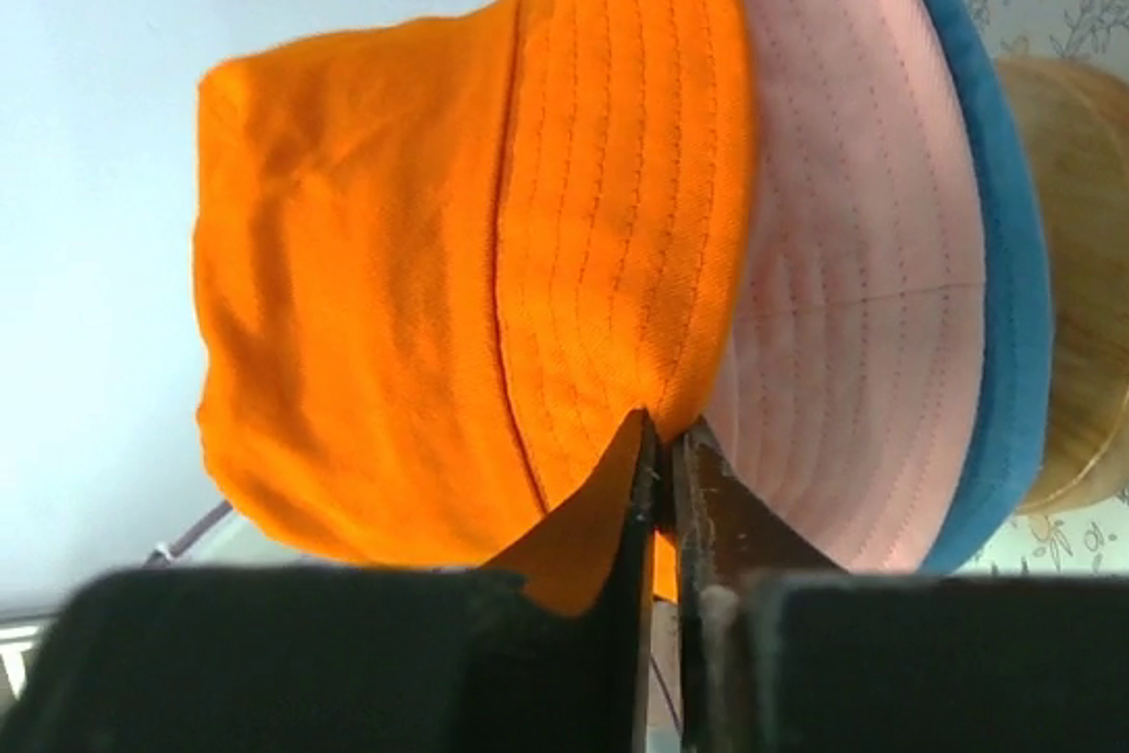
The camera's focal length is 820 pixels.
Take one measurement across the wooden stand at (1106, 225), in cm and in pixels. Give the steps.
Physical span ≈ 12.5 cm
Edge pixels: (1099, 71), (1119, 489)
Span in the image = √((1119 - 1099)² + (489 - 71)²) = 418 px
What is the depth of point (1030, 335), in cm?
15.1
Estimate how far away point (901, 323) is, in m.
0.147
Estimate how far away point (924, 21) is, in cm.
13.7
